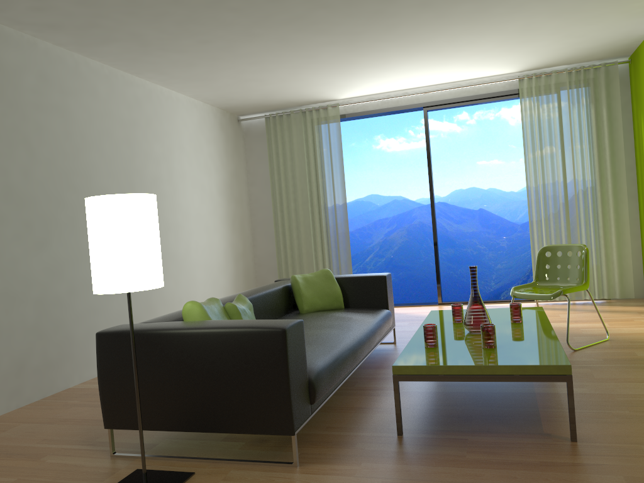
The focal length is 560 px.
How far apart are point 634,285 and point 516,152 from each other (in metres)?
6.62

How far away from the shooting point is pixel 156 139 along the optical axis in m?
5.54

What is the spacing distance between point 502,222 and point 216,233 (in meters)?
7.89

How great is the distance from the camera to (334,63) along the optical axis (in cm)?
539

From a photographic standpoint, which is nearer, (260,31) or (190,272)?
(260,31)

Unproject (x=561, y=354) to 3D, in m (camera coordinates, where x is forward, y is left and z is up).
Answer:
(2.68, -1.15, -0.54)

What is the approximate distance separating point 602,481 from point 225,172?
5.60 m

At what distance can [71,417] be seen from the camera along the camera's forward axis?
347cm

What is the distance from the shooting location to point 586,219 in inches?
243

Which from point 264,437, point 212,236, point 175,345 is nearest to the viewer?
point 175,345

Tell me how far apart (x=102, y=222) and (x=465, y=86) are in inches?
207

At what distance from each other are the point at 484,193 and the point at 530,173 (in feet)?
20.8

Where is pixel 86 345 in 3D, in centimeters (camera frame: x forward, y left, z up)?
(442, 187, -83)

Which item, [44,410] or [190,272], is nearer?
[44,410]

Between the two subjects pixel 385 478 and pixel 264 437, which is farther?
pixel 264 437

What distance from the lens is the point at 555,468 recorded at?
2.24 meters

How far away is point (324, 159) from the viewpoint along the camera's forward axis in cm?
703

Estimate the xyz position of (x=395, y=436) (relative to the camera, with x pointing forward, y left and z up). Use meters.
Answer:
(2.73, -0.36, -0.95)

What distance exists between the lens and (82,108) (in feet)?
15.0

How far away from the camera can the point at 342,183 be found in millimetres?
6989

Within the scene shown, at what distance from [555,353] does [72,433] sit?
265 cm

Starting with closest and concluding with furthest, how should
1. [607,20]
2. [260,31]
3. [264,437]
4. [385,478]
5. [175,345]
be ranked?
[385,478] → [175,345] → [264,437] → [260,31] → [607,20]

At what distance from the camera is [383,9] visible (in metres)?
4.15
